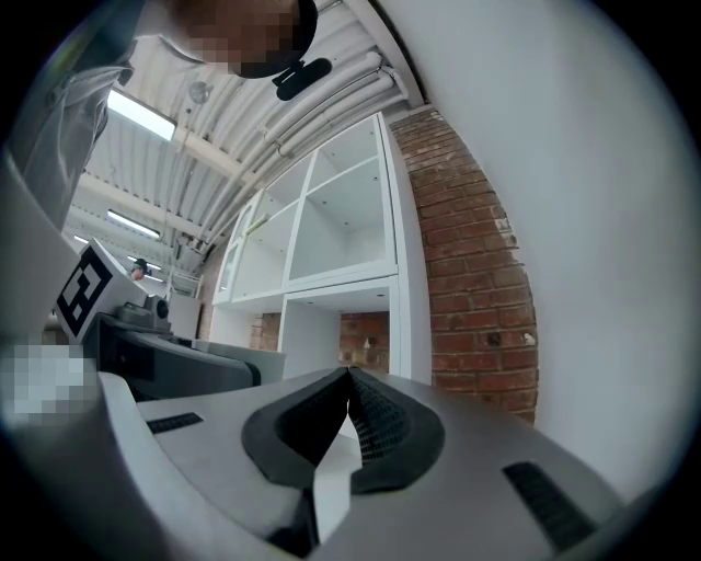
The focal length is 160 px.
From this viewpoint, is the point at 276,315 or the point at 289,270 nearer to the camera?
the point at 289,270

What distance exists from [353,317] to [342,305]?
9.04 inches

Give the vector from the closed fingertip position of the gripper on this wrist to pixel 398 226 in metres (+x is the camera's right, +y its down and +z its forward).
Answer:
(0.085, -0.145, 0.159)

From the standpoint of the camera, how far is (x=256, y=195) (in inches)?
31.76

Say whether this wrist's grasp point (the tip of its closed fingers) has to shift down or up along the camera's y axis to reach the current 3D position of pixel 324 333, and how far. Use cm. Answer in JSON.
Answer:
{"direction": "down", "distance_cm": 10.2}

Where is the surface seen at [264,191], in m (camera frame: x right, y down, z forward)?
(-0.474, -0.486, 0.776)

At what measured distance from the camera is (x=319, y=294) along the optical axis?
31.6 centimetres

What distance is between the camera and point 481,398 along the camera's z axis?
323 millimetres

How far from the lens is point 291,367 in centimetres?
35.1

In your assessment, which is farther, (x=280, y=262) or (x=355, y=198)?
(x=280, y=262)

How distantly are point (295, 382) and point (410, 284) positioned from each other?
0.671 feet

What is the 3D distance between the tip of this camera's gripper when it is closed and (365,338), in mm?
487

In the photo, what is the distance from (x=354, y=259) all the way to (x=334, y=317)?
22.2cm

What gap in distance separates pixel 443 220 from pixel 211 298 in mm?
2568

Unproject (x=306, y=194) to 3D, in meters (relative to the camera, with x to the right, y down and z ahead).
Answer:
(-0.144, -0.271, 0.478)

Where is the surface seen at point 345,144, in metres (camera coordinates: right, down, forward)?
(-0.025, -0.546, 0.553)

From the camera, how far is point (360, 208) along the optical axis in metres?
0.525

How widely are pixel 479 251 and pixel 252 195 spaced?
79.55 inches

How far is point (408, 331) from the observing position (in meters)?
0.210

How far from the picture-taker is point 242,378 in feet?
0.263

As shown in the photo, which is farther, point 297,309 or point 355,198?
point 355,198

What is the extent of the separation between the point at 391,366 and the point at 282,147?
156.9cm

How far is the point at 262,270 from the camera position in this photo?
72.9 cm

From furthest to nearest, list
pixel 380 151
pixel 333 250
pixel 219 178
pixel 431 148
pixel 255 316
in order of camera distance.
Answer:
pixel 219 178 → pixel 255 316 → pixel 431 148 → pixel 333 250 → pixel 380 151

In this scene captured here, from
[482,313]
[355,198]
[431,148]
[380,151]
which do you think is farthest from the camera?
[431,148]

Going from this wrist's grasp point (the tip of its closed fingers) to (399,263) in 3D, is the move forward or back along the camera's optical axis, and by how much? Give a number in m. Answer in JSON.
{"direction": "forward", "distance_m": 0.139}

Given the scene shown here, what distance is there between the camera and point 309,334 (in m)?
0.417
